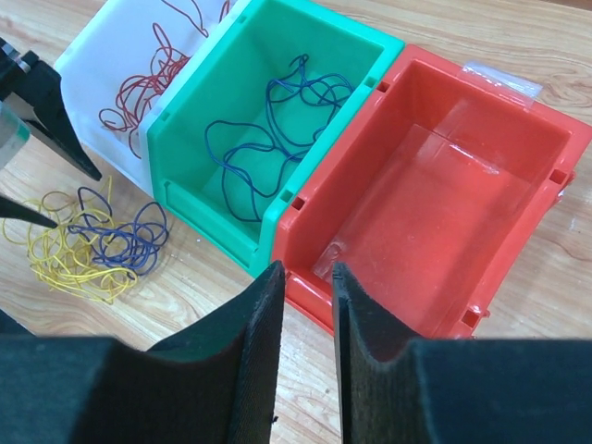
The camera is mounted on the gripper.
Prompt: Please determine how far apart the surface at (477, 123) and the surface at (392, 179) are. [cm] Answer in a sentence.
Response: I'd say 7.5 cm.

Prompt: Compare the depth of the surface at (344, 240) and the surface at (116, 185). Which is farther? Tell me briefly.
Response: Looks like the surface at (116, 185).

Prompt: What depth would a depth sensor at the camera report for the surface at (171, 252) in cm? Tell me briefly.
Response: Roughly 34.6 cm.

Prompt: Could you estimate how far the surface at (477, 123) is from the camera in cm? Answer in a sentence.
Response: It's about 25.1 cm away.

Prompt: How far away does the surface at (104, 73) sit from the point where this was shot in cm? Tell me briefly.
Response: About 35.5 cm from the camera.

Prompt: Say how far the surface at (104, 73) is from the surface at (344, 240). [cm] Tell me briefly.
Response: approx 25.3 cm

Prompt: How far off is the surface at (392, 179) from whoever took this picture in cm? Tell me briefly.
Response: Looks like 30.1 cm.

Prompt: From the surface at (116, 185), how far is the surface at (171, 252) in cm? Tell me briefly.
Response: Roughly 9.4 cm.

